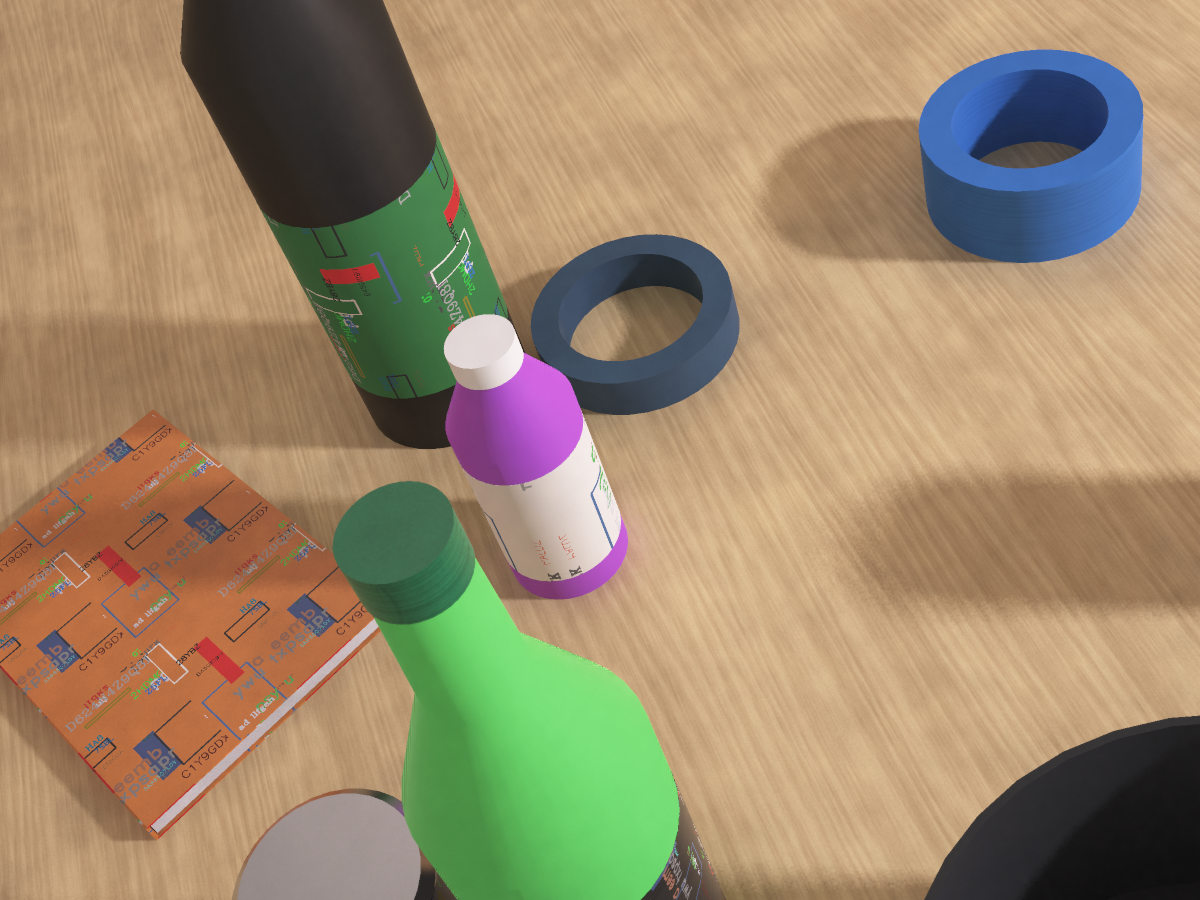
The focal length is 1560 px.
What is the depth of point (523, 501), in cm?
66.5
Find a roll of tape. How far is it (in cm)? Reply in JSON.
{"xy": [659, 368], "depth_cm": 76.6}
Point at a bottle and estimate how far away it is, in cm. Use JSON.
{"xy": [531, 462], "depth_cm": 64.8}
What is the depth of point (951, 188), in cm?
77.5
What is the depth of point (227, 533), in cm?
78.3
